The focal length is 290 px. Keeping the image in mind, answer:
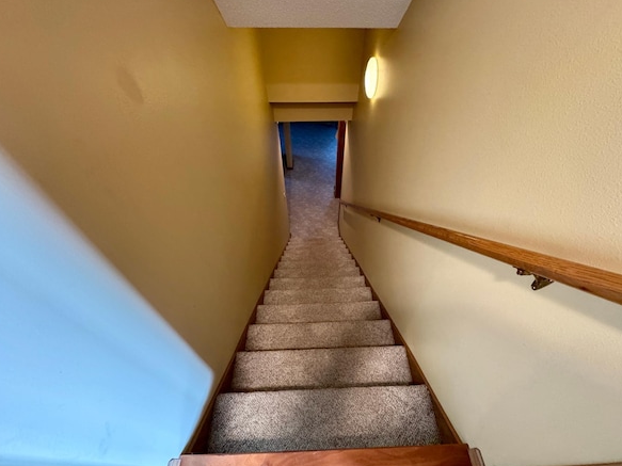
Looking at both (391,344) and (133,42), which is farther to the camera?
(391,344)

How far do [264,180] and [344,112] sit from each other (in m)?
1.76

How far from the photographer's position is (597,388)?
53cm

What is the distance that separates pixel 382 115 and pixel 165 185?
5.66ft

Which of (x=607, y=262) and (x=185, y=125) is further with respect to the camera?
(x=185, y=125)

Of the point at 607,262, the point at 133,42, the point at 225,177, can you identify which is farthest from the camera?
the point at 225,177

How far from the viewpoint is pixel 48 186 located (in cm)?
59

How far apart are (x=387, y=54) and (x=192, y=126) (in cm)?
153

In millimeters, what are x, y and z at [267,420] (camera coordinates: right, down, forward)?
(-188, 820, 1234)

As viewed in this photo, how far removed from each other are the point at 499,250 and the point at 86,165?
98 cm

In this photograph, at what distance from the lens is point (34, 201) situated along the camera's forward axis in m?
0.56

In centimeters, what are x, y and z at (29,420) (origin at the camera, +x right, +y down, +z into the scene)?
(-51, 35, 54)

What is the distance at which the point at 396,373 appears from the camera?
150 centimetres

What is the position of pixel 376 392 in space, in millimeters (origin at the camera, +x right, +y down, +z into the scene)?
(307, 748, 1306)

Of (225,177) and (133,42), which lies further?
(225,177)

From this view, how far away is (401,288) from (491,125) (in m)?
1.07

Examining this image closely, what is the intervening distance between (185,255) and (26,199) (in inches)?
23.1

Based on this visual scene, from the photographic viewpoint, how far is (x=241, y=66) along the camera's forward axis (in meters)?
2.25

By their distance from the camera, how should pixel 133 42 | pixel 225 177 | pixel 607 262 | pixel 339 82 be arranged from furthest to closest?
pixel 339 82 > pixel 225 177 > pixel 133 42 > pixel 607 262

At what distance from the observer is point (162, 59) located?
41.5 inches

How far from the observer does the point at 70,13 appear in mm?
659

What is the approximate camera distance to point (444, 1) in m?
1.16

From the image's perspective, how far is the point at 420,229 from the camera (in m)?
1.16
